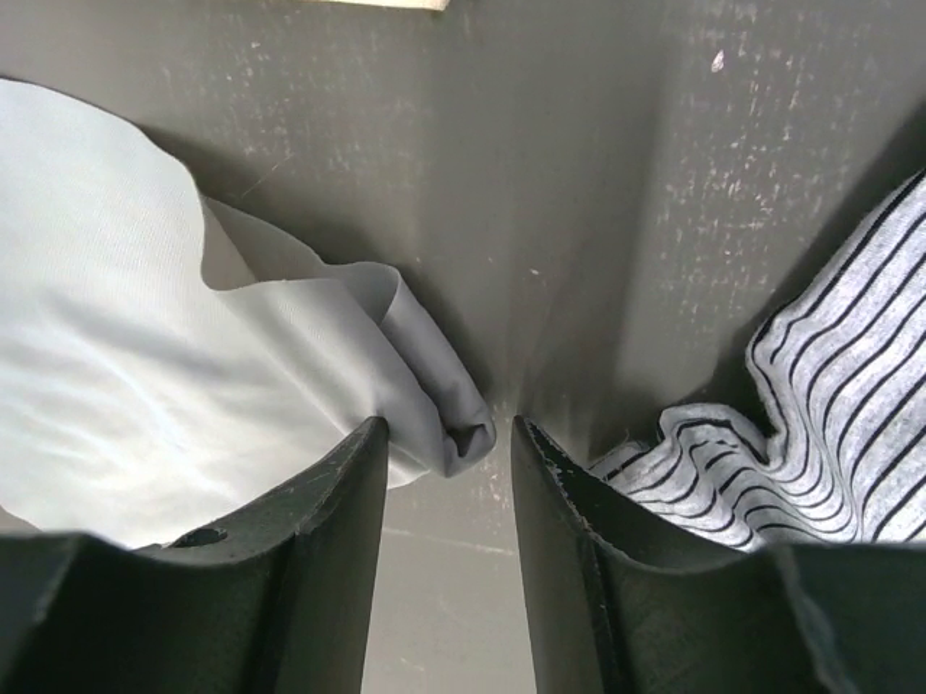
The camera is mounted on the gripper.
Prompt: Relative to my gripper, is the cloth near [188, 357] on the left or the right?
Response: left

Prompt: Given the gripper's current pointing direction, how far ahead of the fingertips is the cloth near [188, 357]?
Response: 2.4 centimetres

